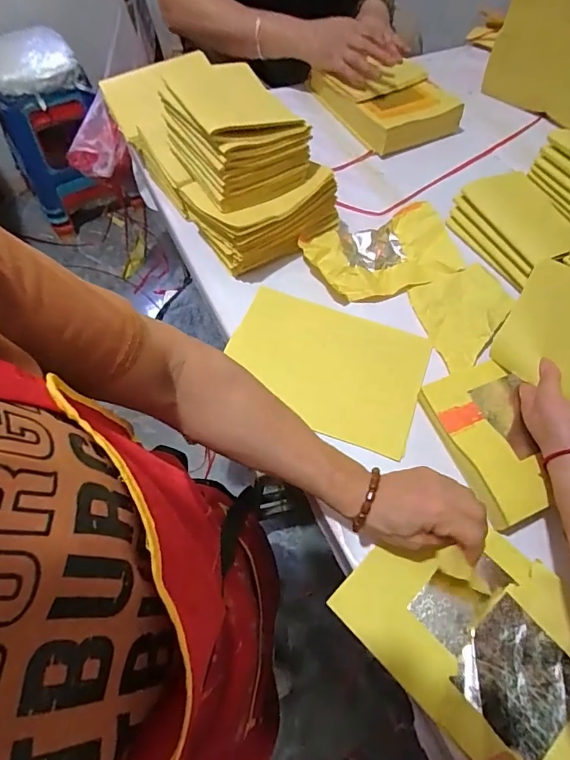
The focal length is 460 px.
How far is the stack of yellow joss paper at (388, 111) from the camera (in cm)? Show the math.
Edge pixels: (310, 76), (458, 128)
Real size ≈ 27.5 cm
Size in the image = √((458 − 310)² + (128 − 76)²) = 157 px
Distance from the camera = focal length × real size / size in the image = 460 × 27.5 / 157 = 80.6 cm
